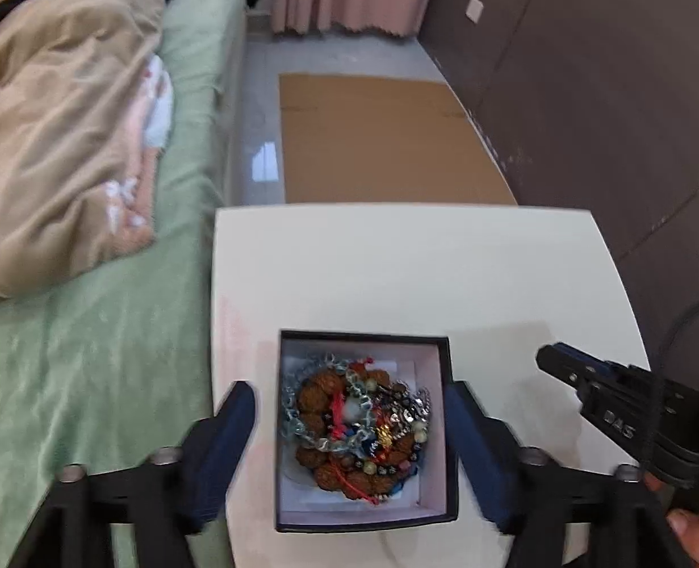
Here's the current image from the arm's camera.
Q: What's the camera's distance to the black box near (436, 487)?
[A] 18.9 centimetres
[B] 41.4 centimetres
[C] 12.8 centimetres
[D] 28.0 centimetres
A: A
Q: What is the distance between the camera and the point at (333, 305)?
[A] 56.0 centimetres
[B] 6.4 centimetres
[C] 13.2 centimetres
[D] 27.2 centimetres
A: D
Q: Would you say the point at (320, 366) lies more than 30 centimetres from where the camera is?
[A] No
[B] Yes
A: A
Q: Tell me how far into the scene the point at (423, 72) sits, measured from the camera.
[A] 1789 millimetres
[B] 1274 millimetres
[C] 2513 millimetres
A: B
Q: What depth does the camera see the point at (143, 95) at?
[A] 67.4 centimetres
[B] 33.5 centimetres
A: B
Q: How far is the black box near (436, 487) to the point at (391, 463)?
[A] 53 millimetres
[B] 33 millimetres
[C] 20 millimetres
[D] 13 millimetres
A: B
